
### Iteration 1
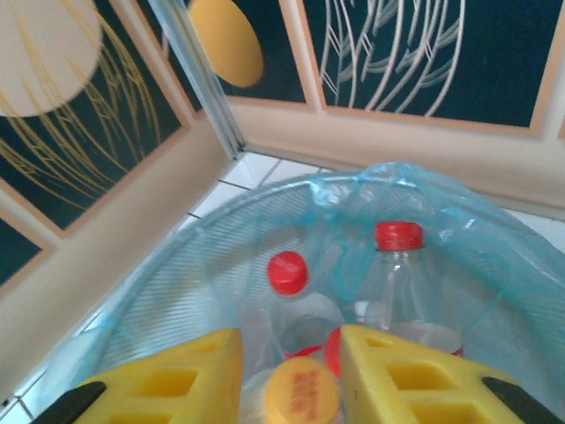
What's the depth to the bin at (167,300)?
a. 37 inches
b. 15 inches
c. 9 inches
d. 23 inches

c

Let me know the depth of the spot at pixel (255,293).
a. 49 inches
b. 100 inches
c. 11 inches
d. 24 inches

c

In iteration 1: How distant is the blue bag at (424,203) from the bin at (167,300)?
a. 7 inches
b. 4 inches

a


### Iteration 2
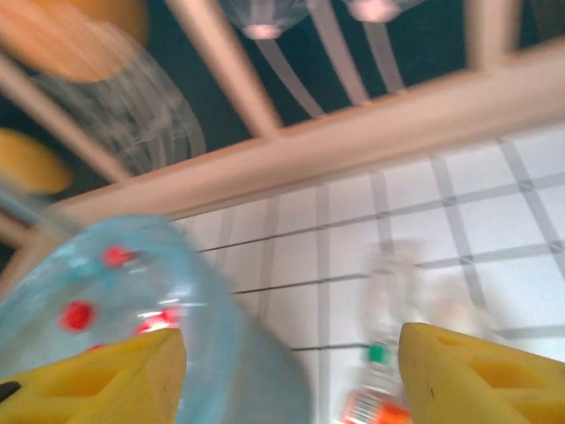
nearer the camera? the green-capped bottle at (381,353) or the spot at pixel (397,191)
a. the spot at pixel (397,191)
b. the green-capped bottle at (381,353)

b

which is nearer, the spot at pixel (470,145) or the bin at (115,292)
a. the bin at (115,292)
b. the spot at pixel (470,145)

a

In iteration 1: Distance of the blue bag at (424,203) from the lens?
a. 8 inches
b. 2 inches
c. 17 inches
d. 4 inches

a

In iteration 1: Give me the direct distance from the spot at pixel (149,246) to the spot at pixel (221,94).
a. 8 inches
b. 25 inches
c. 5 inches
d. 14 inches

d

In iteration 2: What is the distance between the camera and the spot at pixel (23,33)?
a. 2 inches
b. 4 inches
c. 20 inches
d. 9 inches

c

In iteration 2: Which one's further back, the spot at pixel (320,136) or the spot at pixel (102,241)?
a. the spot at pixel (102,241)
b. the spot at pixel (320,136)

b

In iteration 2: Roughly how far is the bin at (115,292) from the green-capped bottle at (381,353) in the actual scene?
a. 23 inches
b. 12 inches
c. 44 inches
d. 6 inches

b

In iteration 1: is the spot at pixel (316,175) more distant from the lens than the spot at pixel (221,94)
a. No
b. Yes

a

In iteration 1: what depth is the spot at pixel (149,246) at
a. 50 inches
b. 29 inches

b

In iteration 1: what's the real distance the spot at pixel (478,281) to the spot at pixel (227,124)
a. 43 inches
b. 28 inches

b

